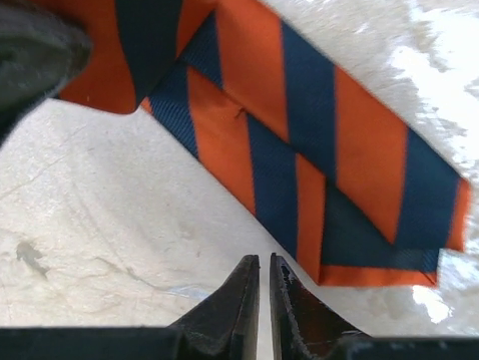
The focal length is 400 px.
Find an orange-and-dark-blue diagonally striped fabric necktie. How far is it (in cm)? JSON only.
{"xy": [353, 194], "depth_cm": 15.4}
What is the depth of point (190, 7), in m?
0.130
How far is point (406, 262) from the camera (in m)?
0.159
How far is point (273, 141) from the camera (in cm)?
15.9
